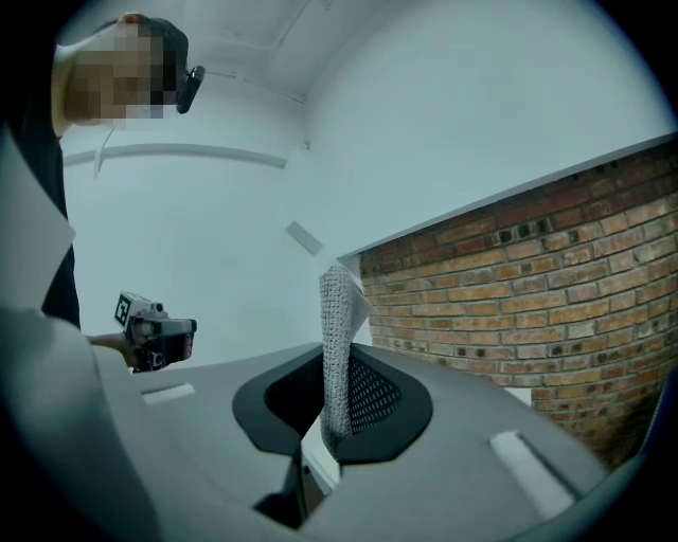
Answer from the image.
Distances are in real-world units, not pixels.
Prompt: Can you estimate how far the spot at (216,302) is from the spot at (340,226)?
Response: 729 millimeters.

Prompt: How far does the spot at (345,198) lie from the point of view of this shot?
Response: 790 millimeters.

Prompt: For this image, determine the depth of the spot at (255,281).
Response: 757 millimeters.

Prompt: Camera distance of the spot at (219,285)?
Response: 650 millimeters.

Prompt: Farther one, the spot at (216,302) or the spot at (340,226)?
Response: The spot at (340,226).

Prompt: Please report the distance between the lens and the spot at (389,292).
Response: 798 millimeters.

